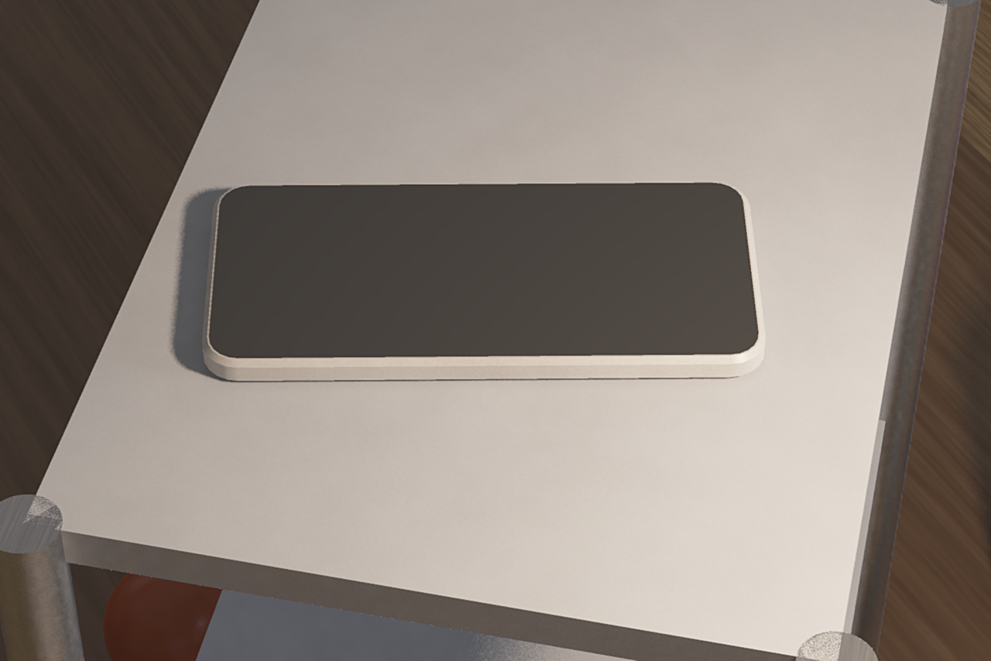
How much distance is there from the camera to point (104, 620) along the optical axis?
1.14 meters

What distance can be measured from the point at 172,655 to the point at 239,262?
1.266 ft

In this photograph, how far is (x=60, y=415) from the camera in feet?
4.19

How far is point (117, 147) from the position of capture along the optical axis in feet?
4.62

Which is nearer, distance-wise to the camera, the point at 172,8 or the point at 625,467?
the point at 625,467

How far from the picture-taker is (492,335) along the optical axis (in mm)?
754

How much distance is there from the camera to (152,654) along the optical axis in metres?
1.12

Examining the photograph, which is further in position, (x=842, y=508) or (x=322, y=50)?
(x=322, y=50)

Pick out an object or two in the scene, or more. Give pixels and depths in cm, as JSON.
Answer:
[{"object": "ball", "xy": [157, 619], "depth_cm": 112.4}]

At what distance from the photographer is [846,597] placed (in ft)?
2.29

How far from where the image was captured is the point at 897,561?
1216 mm

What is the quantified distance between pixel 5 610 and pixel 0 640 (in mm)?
465

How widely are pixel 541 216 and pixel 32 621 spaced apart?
181 millimetres

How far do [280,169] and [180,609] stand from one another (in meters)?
0.35

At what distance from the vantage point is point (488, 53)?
0.85m

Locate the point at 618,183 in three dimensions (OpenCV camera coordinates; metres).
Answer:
(0.035, -0.042, 0.798)

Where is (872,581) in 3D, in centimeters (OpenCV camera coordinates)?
(14.3, 9.5, 106.3)

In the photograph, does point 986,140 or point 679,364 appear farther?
point 986,140
